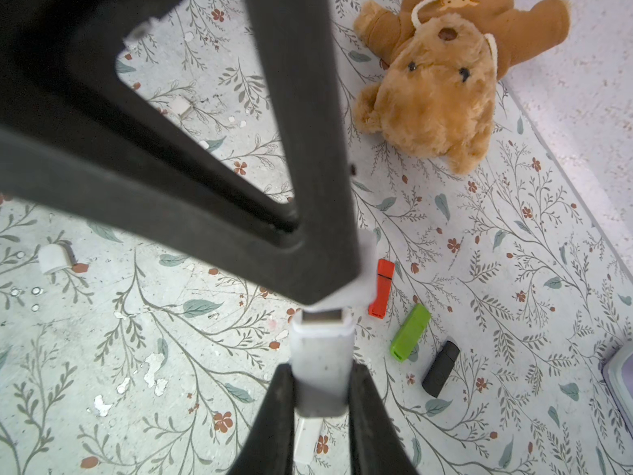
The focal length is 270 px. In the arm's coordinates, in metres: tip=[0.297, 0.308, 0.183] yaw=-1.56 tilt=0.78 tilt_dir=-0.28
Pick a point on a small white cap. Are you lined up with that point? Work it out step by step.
Small white cap: at (52, 254)
Where the gripper would land, going straight down: (323, 381)
Gap right in the image ≈ -0.173 m
Gap up in the image ≈ 0.059 m
Image right, in the arm's axes = (cos(yaw), sin(yaw)) = (cos(-1.56), sin(-1.56)) = (0.011, -1.000)
Image up, in the arm's axes = (-sin(yaw), cos(yaw)) = (1.000, 0.011)
Move = gap right · image right + gap up · image up = -0.173 · (0.011, -1.000) + 0.059 · (1.000, 0.011) = (0.057, 0.174) m
New position = tip + move = (0.297, 0.308) + (0.057, 0.174) = (0.354, 0.482) m
Distance to move = √(0.057² + 0.174²) = 0.183 m
Lined up (within 0.02 m)? 0.183 ≥ 0.02, so no
